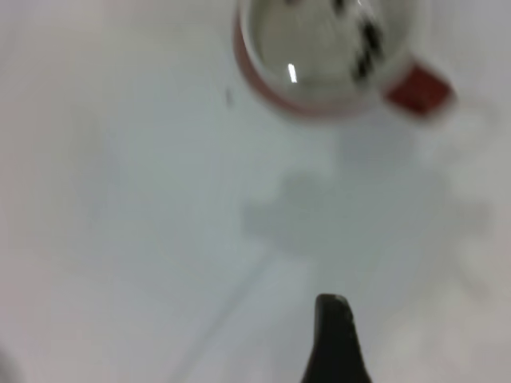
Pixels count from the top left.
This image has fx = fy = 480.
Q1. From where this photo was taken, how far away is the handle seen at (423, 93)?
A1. Approximately 28 cm

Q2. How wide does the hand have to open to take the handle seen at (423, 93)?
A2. Approximately 3 cm

